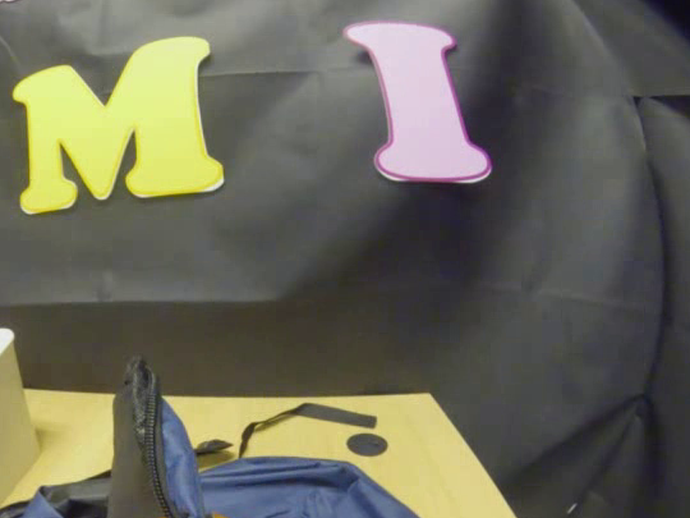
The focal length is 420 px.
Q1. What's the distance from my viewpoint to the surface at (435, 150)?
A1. roughly 56.9 cm

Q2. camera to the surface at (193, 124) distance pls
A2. roughly 57.5 cm

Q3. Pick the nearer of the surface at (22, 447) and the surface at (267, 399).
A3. the surface at (22, 447)

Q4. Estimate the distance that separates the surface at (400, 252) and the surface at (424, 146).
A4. roughly 17.5 cm

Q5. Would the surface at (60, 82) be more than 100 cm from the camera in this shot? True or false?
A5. false

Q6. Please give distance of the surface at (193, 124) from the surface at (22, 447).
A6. roughly 56.2 cm

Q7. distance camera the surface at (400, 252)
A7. roughly 60.2 cm

